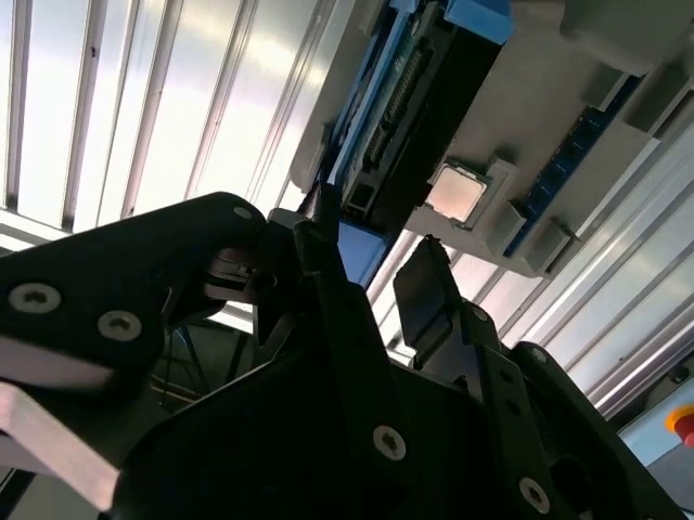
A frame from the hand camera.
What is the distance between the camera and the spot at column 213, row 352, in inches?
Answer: 58.7 inches
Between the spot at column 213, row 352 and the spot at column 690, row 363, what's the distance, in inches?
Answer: 54.0 inches
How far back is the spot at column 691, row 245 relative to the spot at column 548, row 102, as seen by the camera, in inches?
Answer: 2.4 inches
